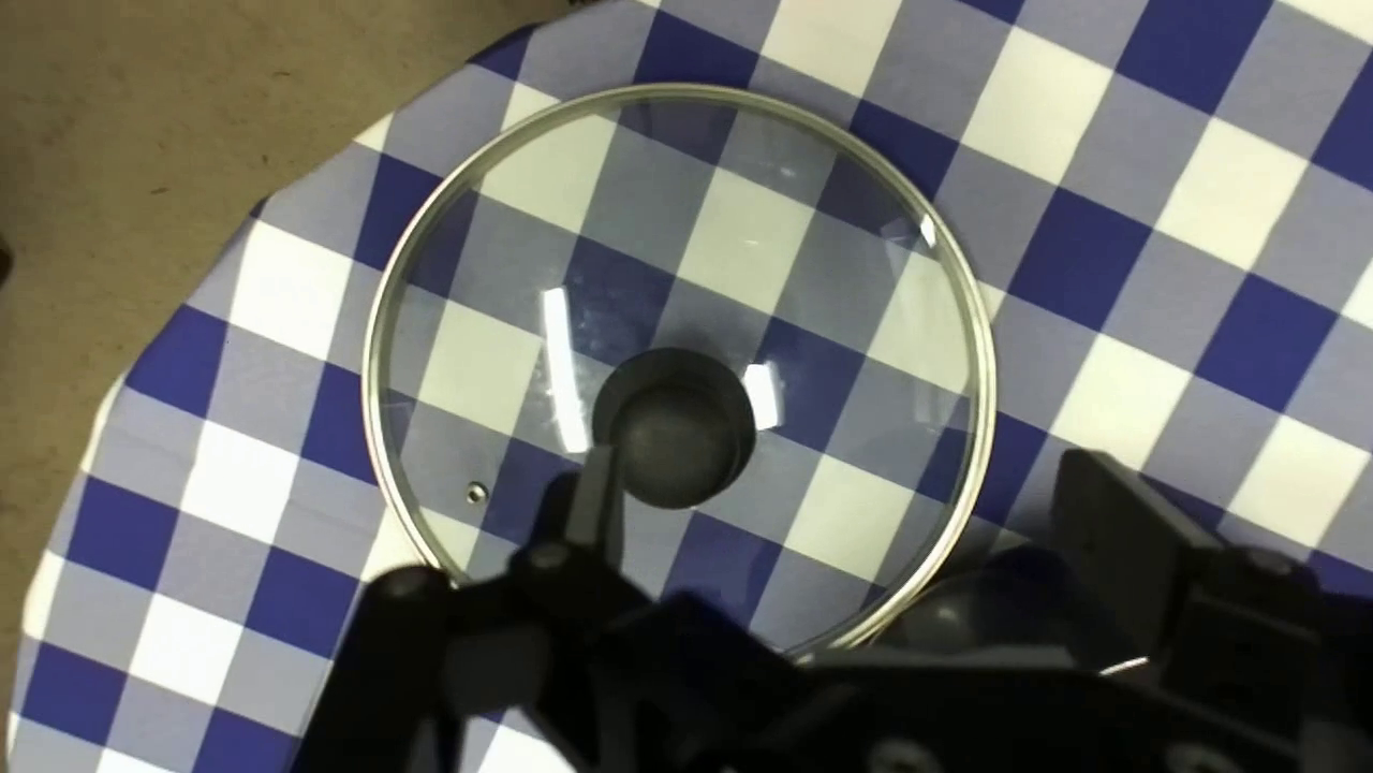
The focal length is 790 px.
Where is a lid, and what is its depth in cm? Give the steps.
Pixel: (674, 223)
Edge pixels: (382, 286), (992, 421)
Size in pixels = sqrt((992 - 382)**2 + (421 - 286)**2) = 625 px
Real size ~ 24.9 cm
Depth = focal length * real size / size in pixels = 790 * 24.9 / 625 = 31.5 cm
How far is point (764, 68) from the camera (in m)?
0.294
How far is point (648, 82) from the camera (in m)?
0.297
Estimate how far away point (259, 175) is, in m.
1.100
